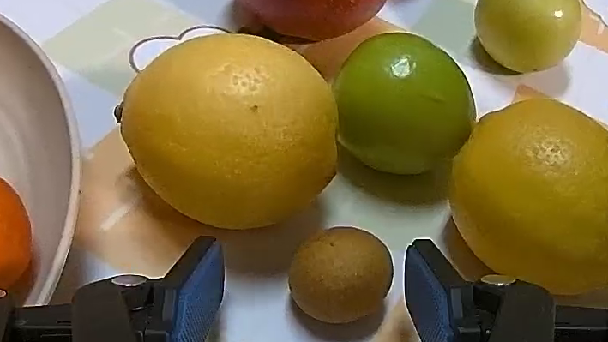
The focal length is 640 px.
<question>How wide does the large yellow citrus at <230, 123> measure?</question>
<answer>Approximately 5.9 cm.</answer>
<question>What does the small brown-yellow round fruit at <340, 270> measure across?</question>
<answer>Approximately 2.7 cm.</answer>
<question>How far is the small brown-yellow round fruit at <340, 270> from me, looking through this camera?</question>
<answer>Approximately 16.3 cm.</answer>
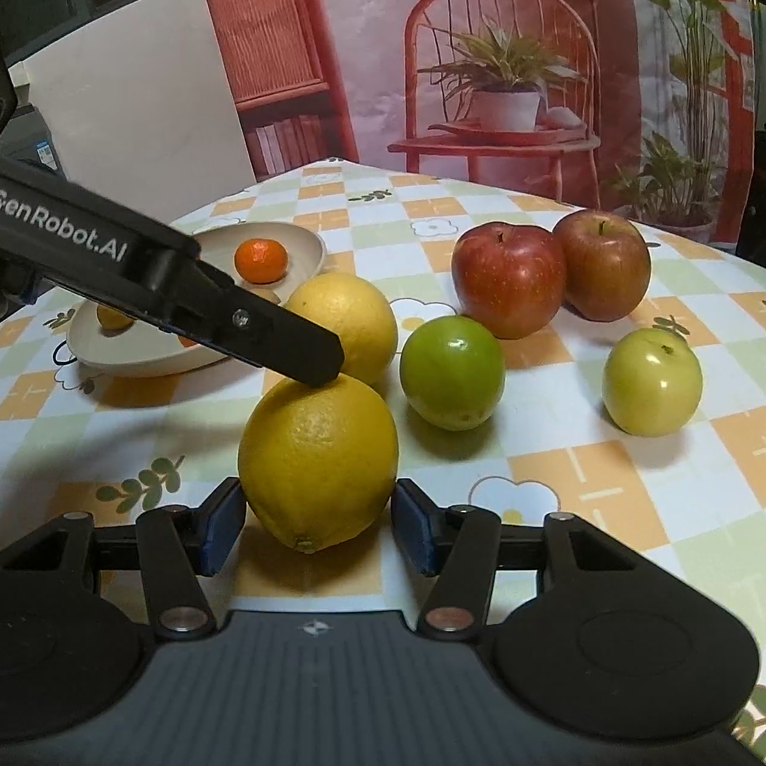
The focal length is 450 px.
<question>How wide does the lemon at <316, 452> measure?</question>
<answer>Approximately 4.8 cm.</answer>
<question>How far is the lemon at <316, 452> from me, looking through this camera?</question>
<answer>Approximately 12.0 cm.</answer>
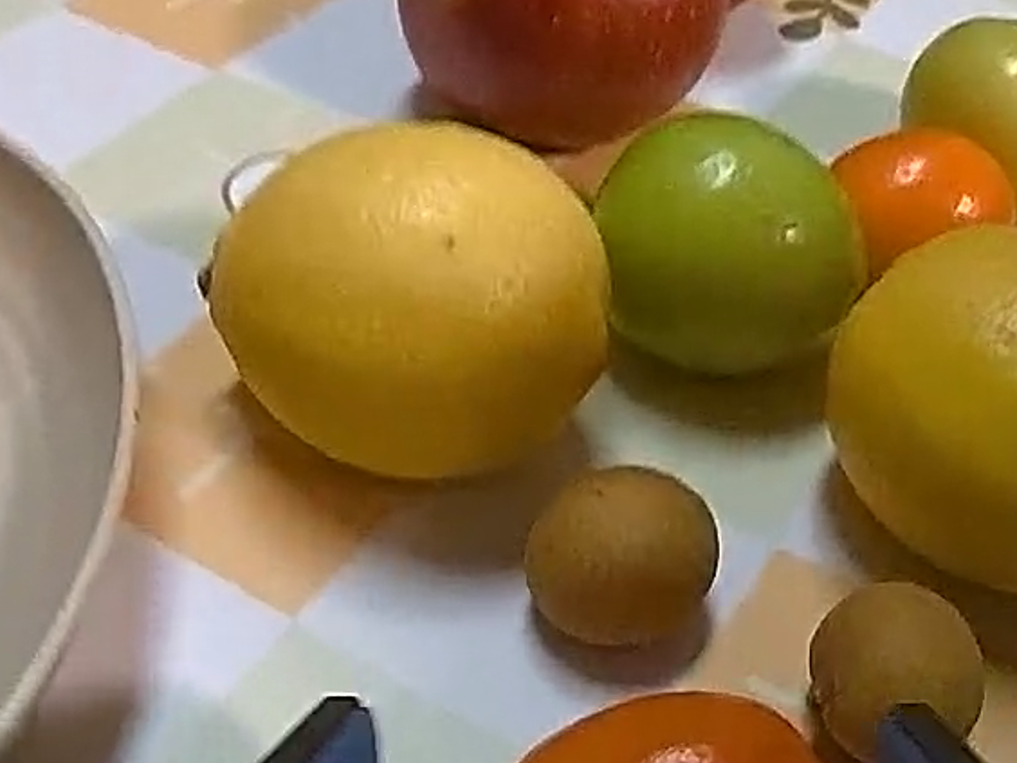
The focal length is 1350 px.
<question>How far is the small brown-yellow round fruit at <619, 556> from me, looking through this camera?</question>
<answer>Approximately 19.0 cm.</answer>
